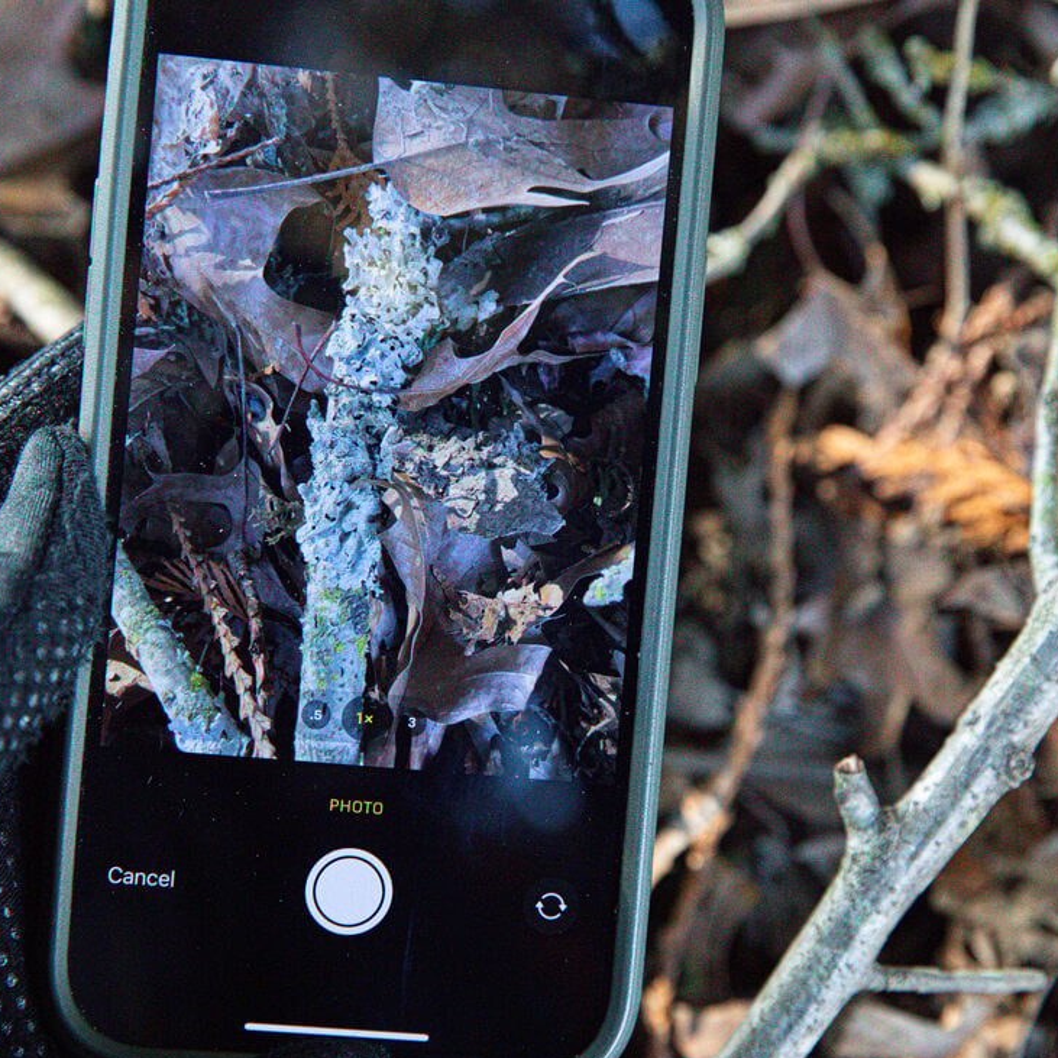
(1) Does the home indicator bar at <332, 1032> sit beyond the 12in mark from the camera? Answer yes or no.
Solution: No.
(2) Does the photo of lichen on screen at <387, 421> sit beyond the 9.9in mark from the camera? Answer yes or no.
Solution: No.
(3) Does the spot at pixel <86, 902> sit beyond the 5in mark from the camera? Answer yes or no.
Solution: Yes.
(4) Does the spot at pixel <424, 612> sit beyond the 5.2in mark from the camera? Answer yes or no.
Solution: Yes.
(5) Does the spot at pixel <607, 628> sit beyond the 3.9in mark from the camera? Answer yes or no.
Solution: Yes.
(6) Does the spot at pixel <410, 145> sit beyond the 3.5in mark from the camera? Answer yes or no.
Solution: Yes.
